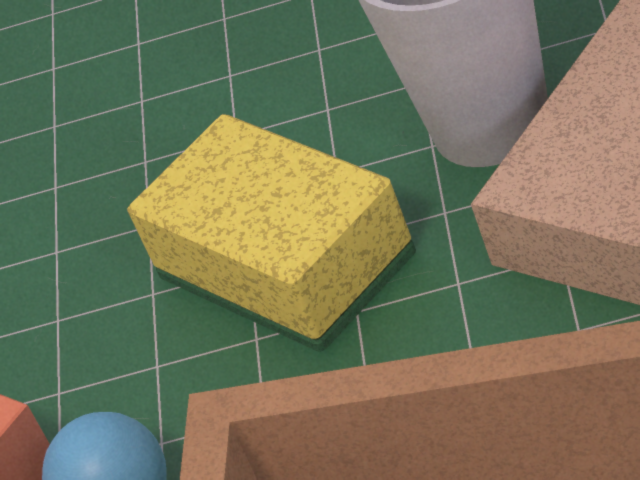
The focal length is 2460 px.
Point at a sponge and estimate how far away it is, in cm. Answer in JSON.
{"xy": [273, 230], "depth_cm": 88.3}
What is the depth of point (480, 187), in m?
0.926
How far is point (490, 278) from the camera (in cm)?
89.1
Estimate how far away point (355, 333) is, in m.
0.891
